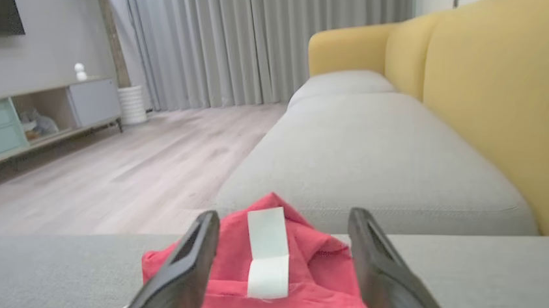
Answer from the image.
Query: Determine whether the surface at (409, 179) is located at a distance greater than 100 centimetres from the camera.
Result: no
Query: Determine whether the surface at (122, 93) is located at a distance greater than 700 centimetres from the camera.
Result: no
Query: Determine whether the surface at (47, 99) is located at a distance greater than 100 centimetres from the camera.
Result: yes
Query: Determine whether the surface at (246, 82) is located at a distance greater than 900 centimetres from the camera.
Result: no
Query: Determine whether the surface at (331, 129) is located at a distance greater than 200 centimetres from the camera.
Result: no
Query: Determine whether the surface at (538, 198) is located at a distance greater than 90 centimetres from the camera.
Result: no
